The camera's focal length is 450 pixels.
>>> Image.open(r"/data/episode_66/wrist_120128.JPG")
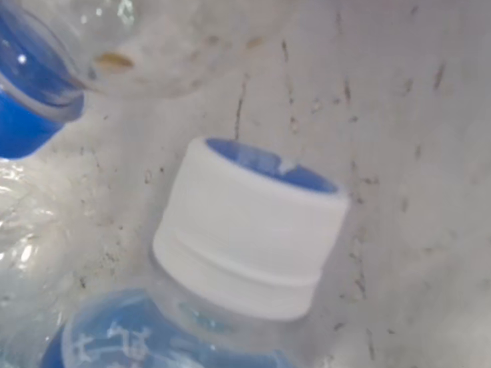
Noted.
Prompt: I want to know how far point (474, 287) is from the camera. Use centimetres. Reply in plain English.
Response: About 10.9 cm from the camera.

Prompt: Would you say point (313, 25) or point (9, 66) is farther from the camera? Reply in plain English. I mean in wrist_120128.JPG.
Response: Point (313, 25) is further.

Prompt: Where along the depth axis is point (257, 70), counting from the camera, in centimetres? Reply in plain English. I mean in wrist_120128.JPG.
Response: Point (257, 70) sits about 11.4 cm away.

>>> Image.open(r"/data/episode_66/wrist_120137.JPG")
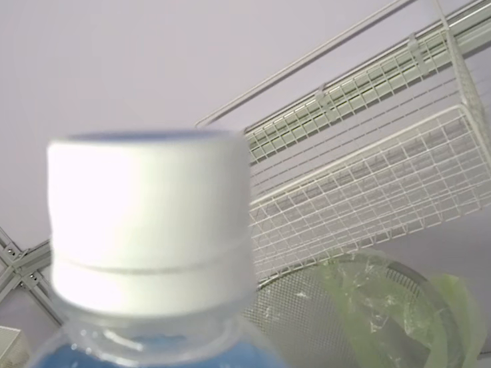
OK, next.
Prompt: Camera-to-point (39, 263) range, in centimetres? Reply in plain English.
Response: About 75.0 cm from the camera.

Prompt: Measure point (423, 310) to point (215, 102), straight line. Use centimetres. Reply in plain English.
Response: That's roughly 30.7 cm.

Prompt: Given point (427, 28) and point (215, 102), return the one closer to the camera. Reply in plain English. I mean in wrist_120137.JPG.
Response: The nearer one is point (427, 28).

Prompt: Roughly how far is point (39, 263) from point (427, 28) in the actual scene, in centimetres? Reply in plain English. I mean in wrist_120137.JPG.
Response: I'd say 65.7 cm.

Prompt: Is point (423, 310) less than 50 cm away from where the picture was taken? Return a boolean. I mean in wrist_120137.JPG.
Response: True

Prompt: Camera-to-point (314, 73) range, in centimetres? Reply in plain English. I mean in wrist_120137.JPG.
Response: Estimated at 51.6 cm.

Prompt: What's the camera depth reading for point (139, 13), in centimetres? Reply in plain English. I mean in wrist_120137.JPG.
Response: Looks like 51.4 cm.

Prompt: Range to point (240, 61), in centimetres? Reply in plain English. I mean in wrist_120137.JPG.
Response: It's about 52.3 cm away.

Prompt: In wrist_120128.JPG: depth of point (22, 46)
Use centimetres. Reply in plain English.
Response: 8.3 cm, roughly.

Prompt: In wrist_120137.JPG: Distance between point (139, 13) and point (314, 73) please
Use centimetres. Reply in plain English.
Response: Just about 20.5 cm.

